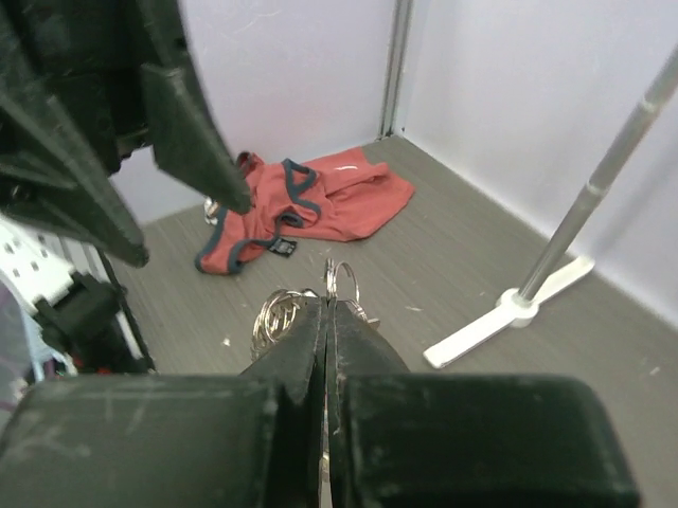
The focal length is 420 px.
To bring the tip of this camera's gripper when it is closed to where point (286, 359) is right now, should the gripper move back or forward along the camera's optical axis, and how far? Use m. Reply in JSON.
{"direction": "back", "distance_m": 0.060}

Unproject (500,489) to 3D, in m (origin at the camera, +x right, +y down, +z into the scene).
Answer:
(0.012, 0.016, 0.029)

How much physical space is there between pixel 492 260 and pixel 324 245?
0.985 ft

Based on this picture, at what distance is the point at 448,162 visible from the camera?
94.2cm

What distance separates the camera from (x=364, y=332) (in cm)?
10.7

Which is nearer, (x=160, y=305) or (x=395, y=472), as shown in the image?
(x=395, y=472)

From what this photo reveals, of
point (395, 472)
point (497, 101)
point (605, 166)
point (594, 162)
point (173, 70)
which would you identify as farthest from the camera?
point (497, 101)

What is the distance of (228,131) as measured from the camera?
2.699ft

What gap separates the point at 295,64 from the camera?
0.816 m

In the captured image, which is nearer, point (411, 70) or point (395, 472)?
point (395, 472)

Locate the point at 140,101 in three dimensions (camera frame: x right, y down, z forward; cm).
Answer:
(-9.8, -8.0, 20.9)

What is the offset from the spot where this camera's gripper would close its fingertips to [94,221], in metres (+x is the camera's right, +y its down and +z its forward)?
(-0.091, -0.032, 0.011)

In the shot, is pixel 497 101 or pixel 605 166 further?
pixel 497 101

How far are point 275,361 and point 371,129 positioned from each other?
1.020 m

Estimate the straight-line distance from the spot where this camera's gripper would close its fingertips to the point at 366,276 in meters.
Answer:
0.557

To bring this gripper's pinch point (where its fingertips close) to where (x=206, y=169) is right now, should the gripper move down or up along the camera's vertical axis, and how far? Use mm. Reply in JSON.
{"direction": "up", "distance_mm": 59}

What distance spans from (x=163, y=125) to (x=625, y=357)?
2.272ft

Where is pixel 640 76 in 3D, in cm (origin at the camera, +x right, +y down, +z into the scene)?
(43.4, -25.8, 58.2)

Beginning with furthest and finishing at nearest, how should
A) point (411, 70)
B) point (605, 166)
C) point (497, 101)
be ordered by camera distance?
point (411, 70), point (497, 101), point (605, 166)

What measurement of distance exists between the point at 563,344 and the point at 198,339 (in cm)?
54.4

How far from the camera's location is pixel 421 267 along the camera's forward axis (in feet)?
2.374

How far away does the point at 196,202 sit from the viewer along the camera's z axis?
2.836 ft

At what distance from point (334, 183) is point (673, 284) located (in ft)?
1.958

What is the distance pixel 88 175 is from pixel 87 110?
0.055 meters

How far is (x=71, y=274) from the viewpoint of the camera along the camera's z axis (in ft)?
1.563

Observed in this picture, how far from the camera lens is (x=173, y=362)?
1.904 ft

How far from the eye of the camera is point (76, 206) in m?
0.164
